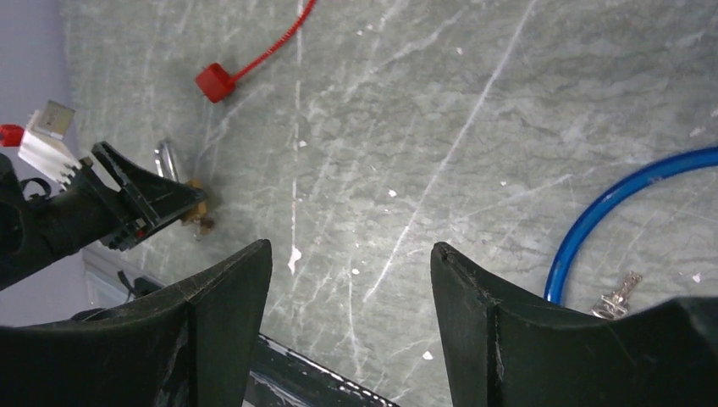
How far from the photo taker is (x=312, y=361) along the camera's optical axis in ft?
1.443

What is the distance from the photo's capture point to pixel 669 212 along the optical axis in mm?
237

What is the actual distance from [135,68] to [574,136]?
0.553 metres

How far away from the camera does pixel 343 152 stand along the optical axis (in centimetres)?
35.8

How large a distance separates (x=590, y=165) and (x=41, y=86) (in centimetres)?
79.6

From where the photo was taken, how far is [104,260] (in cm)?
68.2

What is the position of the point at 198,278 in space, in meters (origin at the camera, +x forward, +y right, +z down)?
(0.102, -0.047, 0.021)

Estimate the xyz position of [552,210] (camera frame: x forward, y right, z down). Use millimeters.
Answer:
(273, 139, 7)

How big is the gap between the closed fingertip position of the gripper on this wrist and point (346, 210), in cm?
22.2

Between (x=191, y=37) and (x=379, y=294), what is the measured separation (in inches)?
14.67

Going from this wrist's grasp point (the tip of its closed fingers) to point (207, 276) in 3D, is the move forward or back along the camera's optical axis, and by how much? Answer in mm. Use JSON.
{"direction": "back", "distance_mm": 47}

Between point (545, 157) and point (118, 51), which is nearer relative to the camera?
point (545, 157)

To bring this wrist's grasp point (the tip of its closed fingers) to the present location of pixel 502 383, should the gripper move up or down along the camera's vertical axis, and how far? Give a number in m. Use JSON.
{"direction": "down", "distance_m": 0.018}

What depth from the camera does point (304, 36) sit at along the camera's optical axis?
356 mm

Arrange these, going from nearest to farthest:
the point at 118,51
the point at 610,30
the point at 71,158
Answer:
1. the point at 610,30
2. the point at 71,158
3. the point at 118,51

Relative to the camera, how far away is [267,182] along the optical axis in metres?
0.420

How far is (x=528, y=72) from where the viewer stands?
26.4cm

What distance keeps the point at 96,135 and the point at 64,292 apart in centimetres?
33.0

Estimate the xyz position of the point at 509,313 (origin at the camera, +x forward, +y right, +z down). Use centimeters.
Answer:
(7.2, 2.8, 2.2)

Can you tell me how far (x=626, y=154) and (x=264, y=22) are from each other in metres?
0.346

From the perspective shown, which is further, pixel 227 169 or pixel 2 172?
pixel 227 169

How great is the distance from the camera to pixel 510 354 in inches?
2.69

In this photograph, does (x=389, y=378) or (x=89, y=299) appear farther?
(x=89, y=299)

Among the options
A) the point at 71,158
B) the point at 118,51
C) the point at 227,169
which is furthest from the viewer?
the point at 118,51

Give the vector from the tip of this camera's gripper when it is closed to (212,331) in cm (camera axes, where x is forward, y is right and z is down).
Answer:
(-5.9, -3.2, 1.4)

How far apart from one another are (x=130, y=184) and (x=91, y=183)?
3.3cm

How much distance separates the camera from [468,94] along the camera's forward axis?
11.34 inches
